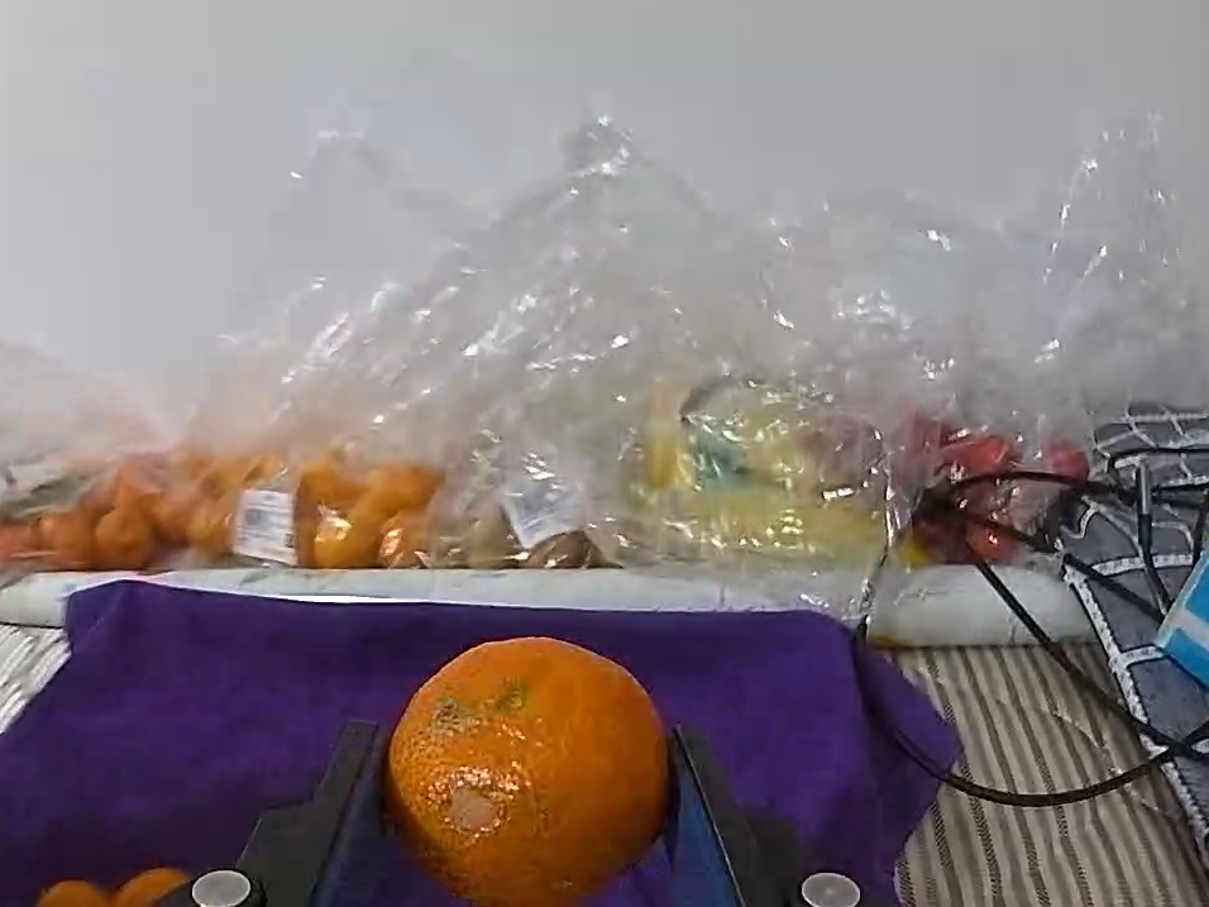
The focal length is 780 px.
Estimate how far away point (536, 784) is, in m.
0.097
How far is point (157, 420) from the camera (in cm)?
48.1
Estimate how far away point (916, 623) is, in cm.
28.3
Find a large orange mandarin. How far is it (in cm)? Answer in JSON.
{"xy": [527, 782], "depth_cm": 9.7}
